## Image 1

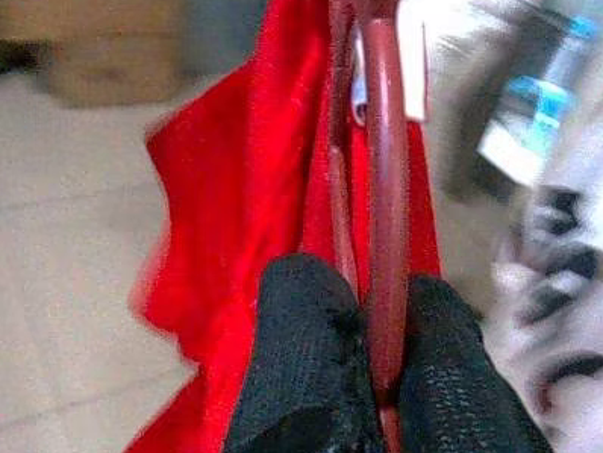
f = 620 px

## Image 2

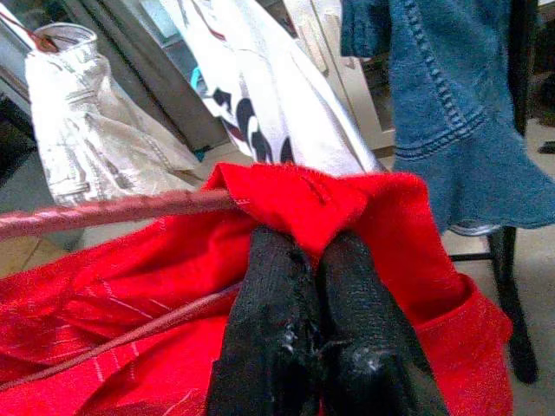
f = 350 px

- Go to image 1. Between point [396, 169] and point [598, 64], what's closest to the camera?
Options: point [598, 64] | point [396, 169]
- point [396, 169]
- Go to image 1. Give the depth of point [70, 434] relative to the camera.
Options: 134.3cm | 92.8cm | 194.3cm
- 92.8cm
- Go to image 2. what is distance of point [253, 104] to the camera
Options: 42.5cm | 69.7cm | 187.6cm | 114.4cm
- 42.5cm
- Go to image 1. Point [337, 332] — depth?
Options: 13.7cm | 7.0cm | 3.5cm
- 7.0cm
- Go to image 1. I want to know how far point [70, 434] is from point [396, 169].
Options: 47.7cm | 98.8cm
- 98.8cm
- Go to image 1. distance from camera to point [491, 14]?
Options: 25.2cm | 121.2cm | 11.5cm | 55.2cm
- 55.2cm
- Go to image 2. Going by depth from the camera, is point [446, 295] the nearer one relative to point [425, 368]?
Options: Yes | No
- No
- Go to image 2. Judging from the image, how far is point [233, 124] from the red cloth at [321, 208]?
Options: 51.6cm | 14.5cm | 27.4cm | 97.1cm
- 51.6cm
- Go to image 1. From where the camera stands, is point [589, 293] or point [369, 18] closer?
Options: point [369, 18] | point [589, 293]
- point [369, 18]
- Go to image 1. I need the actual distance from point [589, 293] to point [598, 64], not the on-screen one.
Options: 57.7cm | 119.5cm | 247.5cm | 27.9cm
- 57.7cm
